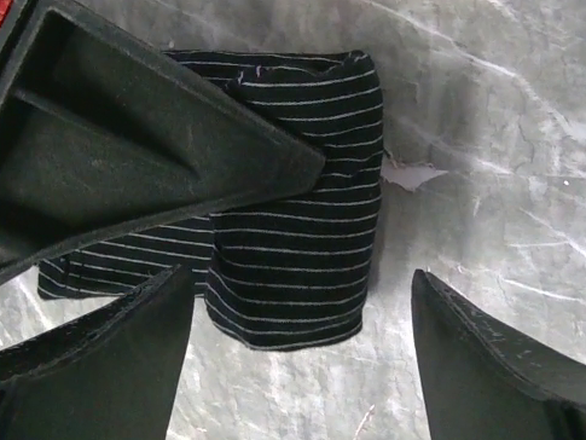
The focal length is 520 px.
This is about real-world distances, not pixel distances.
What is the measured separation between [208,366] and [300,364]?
0.044 meters

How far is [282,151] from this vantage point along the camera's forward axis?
153mm

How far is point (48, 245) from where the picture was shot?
5.63 inches

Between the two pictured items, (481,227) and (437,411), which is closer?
(437,411)

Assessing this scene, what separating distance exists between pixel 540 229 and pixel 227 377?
14.2 centimetres

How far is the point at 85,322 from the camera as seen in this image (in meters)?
0.102

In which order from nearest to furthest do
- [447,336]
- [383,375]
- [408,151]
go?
1. [447,336]
2. [408,151]
3. [383,375]

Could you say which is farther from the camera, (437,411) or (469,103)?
(469,103)

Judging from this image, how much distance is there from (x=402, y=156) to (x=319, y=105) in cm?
3.9

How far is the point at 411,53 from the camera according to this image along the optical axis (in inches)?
6.57

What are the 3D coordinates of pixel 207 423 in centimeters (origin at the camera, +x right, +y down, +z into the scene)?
(-3.9, 9.3, 24.0)

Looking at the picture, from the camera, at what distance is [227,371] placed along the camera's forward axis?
0.228 metres

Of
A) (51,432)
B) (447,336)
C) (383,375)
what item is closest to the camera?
(51,432)

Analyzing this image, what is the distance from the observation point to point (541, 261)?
0.168 m

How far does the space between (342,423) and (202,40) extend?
16.0 cm

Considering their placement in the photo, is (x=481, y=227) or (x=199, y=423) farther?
(x=199, y=423)

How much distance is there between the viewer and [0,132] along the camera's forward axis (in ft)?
0.428

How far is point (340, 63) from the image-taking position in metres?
0.162

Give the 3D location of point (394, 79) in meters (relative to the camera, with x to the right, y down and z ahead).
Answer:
(0.034, -0.047, 0.171)

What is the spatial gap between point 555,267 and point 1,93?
0.545ft

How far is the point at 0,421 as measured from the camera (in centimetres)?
6.3

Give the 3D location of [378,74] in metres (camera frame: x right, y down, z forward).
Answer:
(0.029, -0.048, 0.172)

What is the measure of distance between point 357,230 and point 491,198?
47mm
